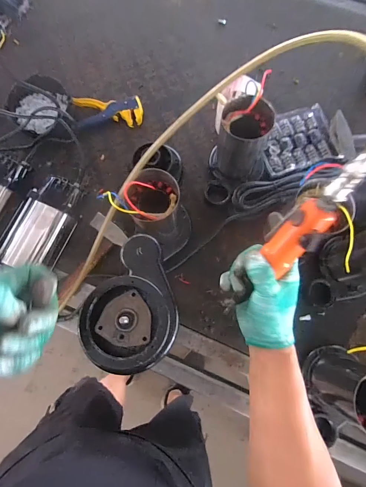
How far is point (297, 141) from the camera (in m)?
0.625
